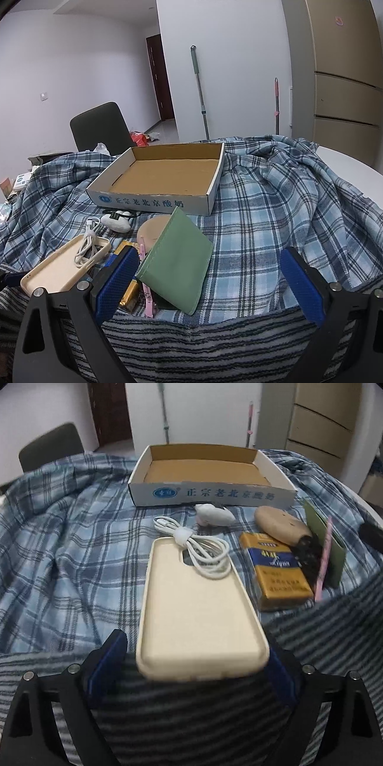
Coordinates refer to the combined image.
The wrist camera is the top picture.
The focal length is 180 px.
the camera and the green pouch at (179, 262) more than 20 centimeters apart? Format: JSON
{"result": false}
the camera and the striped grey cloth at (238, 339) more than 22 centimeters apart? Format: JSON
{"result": false}
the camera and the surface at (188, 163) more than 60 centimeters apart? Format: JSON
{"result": false}
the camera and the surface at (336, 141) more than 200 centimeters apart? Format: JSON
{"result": false}
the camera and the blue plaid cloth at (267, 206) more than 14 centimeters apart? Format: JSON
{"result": true}
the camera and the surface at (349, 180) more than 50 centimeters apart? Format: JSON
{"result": false}
